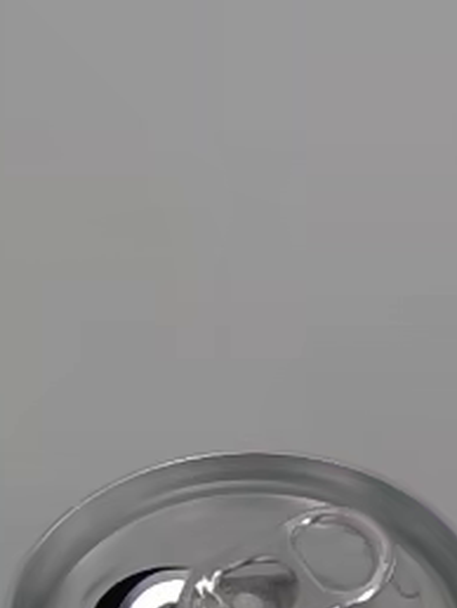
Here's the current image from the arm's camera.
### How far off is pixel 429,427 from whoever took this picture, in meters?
~0.323 m

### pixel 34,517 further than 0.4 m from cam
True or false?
false

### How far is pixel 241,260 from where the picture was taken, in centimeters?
~29.5 cm

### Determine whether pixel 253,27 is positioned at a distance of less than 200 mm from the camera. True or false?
false

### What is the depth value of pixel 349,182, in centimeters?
~30.2 cm

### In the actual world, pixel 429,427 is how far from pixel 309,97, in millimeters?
~119 mm

